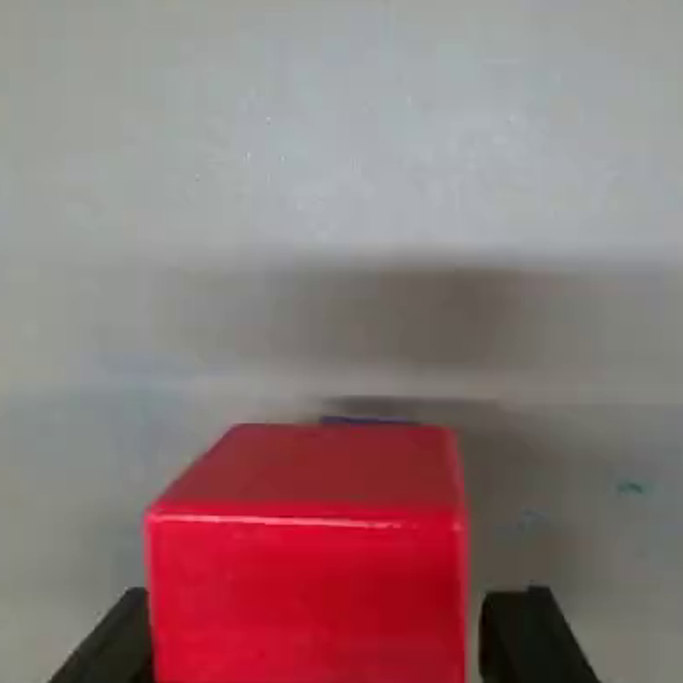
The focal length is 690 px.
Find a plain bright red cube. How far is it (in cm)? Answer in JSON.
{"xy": [305, 548], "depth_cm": 10.8}
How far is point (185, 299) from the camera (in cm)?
20.6
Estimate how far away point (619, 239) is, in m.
0.195
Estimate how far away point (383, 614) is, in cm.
11.0
